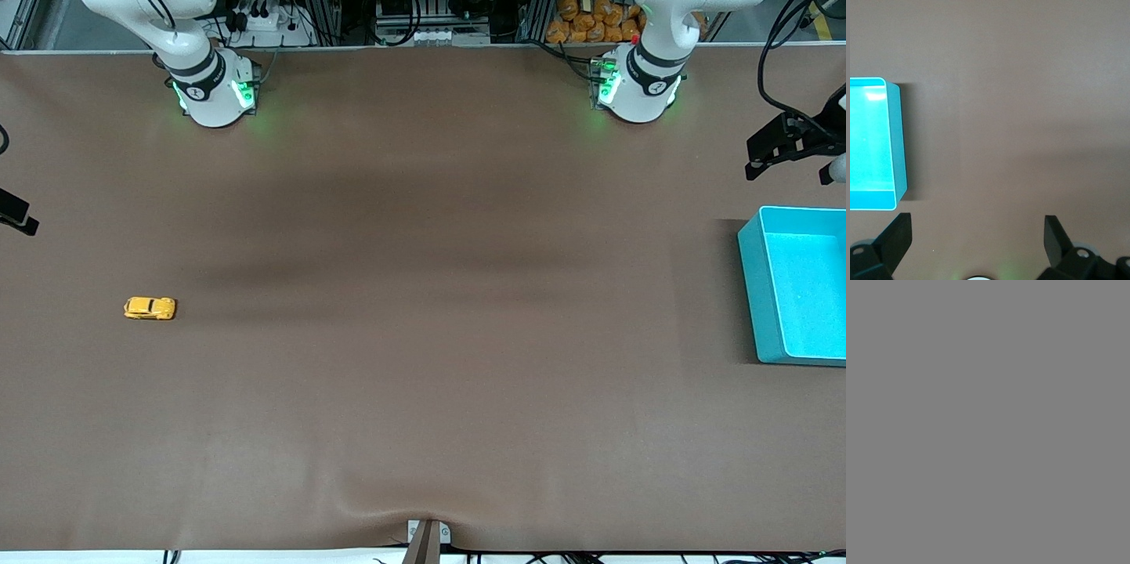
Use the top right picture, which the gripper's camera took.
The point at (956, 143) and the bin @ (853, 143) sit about 28.9 cm from each other.
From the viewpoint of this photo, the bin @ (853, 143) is 63.7 cm away.
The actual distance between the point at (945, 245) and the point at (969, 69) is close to 52.2 cm.
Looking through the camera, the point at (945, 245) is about 68.5 cm away.
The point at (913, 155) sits 63.9 cm from the camera.
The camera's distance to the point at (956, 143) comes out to 63.3 cm.
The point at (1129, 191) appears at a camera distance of 65.2 cm.
